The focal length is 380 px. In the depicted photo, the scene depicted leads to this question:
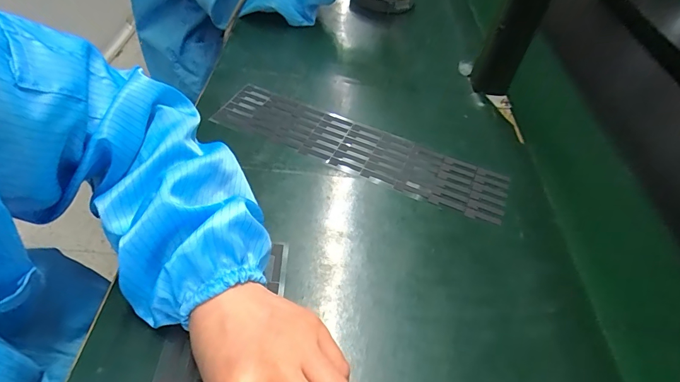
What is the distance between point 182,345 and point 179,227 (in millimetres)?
88

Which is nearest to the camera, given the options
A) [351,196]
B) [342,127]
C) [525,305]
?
[525,305]

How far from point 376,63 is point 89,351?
1.492 feet

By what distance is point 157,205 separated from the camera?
0.795 feet

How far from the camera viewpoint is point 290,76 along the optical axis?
19.82 inches

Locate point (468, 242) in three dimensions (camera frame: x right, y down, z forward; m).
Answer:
(0.121, 0.048, 0.352)

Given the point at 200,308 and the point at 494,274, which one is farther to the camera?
the point at 494,274

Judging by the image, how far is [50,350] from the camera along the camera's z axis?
1.033 feet

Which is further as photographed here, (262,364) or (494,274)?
(494,274)

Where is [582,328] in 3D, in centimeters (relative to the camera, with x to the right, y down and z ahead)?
(19.8, 11.2, 30.6)

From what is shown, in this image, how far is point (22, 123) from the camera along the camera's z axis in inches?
8.44

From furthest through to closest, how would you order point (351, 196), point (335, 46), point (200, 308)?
point (335, 46)
point (351, 196)
point (200, 308)

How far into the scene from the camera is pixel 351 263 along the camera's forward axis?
0.328 metres

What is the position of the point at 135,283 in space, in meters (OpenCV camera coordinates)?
(-0.136, 0.062, 0.251)

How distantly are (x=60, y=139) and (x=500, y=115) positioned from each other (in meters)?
0.452

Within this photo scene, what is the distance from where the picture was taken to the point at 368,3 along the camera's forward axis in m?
0.676

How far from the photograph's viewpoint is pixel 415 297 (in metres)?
0.311

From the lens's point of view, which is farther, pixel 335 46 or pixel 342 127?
pixel 335 46

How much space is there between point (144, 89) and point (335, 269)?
0.218m

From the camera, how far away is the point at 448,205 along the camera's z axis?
0.377m

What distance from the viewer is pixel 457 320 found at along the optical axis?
301 mm

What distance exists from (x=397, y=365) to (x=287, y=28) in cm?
50.3

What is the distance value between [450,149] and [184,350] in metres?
0.332
